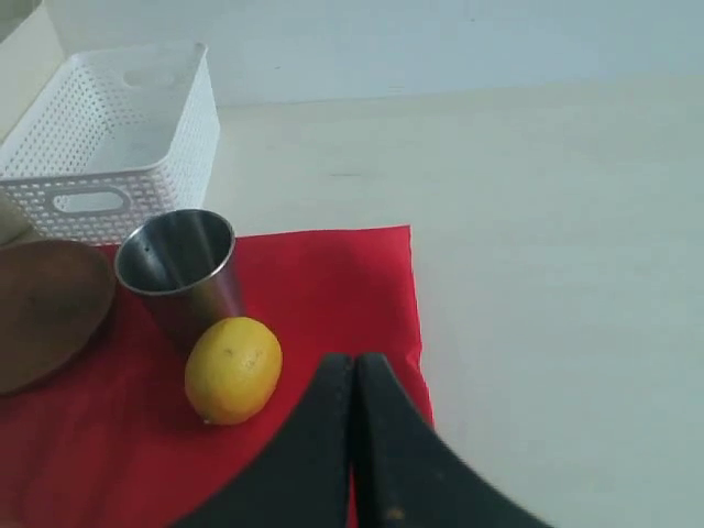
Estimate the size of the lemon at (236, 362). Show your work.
Physical span ≈ 6.5 cm
Endpoints: (207, 421), (257, 321)
Apparent span = √((257 − 207)² + (421 − 321)²) = 112 px
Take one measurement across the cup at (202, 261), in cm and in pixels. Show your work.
Physical span ≈ 6.7 cm
Endpoints: (144, 302), (235, 240)
Apparent span = √((235 − 144)² + (302 − 240)²) = 110 px
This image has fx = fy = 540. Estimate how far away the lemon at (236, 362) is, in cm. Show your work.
Distance = focal length × physical span ÷ apparent span = 540 × 6.5 ÷ 112 = 31.3 cm
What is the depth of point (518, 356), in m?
0.37
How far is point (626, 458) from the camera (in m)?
0.32
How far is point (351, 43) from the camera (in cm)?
57.9
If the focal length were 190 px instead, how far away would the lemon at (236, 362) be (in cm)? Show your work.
Distance = focal length × physical span ÷ apparent span = 190 × 6.5 ÷ 112 = 11.0 cm
